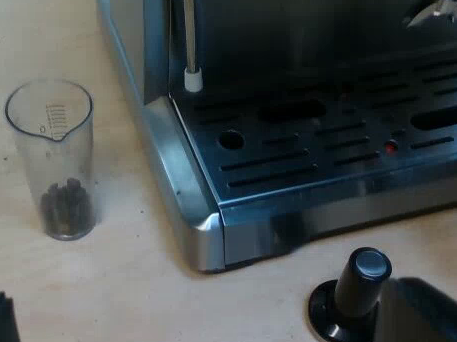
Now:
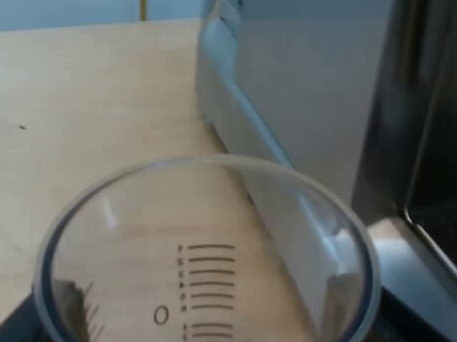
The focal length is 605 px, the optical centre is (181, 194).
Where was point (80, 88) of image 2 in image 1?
[30, 12]
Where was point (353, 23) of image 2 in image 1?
[137, 17]
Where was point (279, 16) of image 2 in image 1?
out of view
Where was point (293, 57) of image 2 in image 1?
[126, 20]
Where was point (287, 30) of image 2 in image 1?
[123, 7]
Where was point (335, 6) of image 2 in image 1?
[133, 6]
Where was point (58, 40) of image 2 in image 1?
out of view
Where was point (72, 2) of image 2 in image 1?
out of view
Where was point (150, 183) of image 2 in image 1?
[48, 90]
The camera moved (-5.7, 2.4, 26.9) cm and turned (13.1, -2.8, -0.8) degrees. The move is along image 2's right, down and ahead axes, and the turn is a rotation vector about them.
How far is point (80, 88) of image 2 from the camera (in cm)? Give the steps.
Same point in image 1: (30, 12)
Lens distortion: small
Without the rotation = (30, 12) rotated by (-13.1, 2.8, 0.8) degrees = (68, 155)
Shift in y = 155 − 88 = 67 px
Pixels from centre = 155 − 194 = -39 px
Depth = (focal length × move down − pixels from centre × move ahead) ÷ shift = (605 × 2.4 − (-39) × 26.9) ÷ 67 = (1452 − (-1049.1)) ÷ 67 = 2501.1 ÷ 67 = 37.3 cm
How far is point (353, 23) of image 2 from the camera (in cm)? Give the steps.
Same point in image 1: (137, 17)
Lens distortion: small
Without the rotation = (137, 17) rotated by (-13.1, 2.8, 0.8) degrees = (169, 160)
Shift in x = 169 − 353 = -184 px
Pixels from centre = 169 − 181 = -12 px
Depth = (focal length × move right − pixels from centre × move ahead) ÷ shift = (605 × (-5.7) − (-12) × 26.9) ÷ (-184) = (-3448.5 − (-322.8)) ÷ (-184) = -3125.7 ÷ (-184) = 17.0 cm
